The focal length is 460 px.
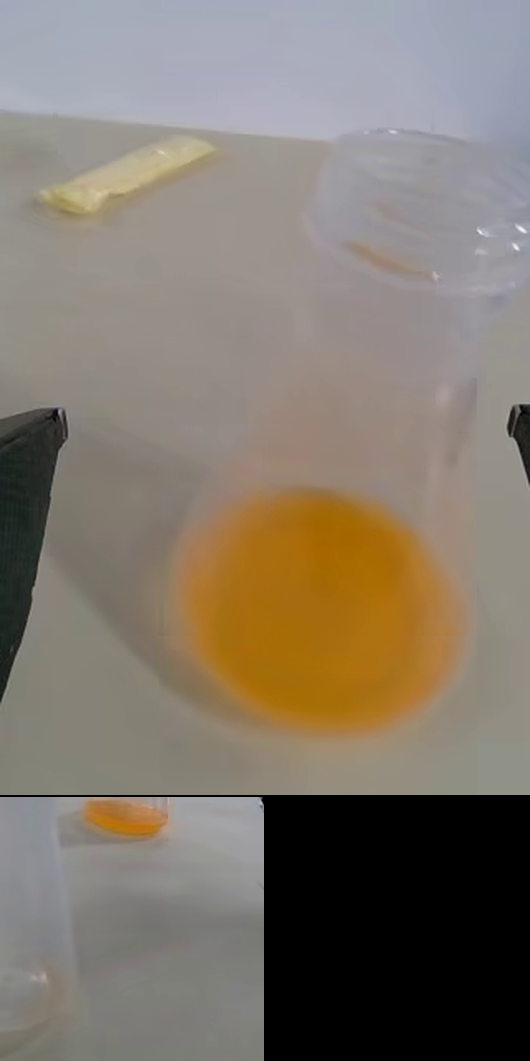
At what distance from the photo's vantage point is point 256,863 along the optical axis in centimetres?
45.8

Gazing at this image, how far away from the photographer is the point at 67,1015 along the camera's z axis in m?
0.222

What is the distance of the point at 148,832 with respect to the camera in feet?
1.545

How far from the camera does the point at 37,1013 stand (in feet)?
0.701

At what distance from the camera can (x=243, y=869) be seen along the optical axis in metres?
0.440

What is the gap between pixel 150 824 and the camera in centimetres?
46.6
